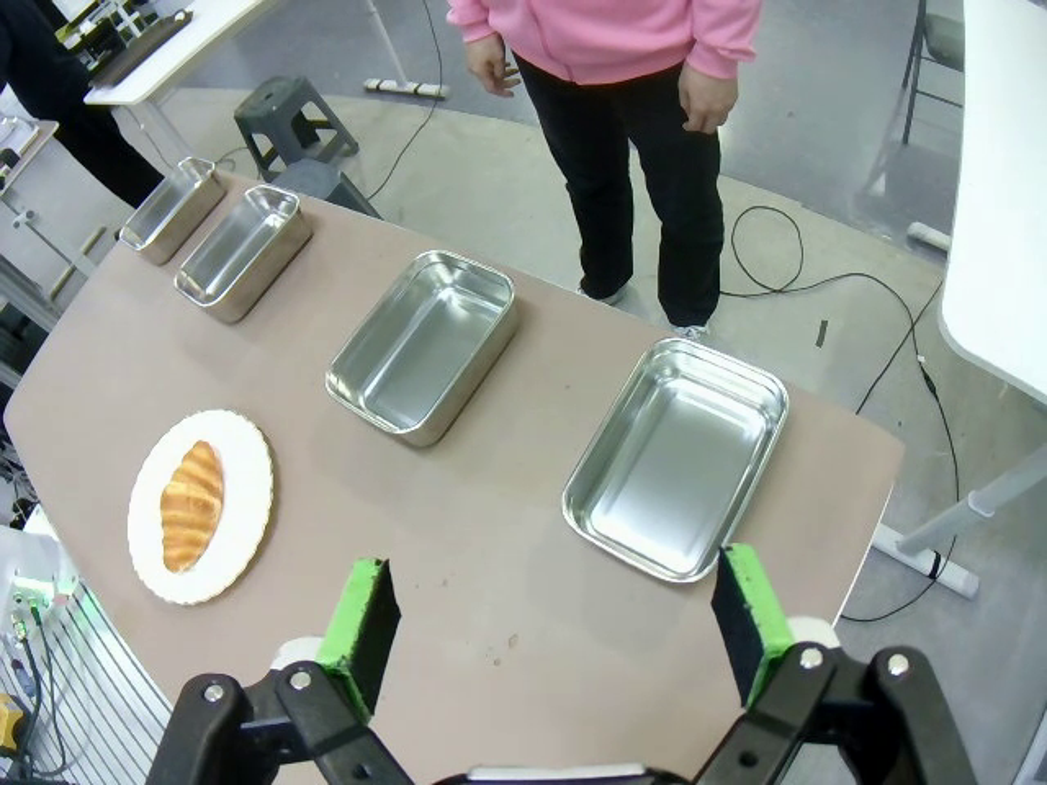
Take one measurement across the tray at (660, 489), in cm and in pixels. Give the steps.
True size: about 13.4 cm
Edges: (607, 416), (748, 496)
Apparent size = sqrt((748 - 607)^2 + (496 - 416)^2) = 162 px
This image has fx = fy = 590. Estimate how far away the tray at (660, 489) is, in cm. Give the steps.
Distance = focal length * true size / apparent size = 590 * 13.4 / 162 = 48.8 cm
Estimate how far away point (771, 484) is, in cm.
46.7
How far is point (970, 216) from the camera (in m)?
0.54
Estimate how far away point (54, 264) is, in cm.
246.8
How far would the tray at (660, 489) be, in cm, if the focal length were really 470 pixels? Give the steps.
Distance = focal length * true size / apparent size = 470 * 13.4 / 162 = 38.9 cm
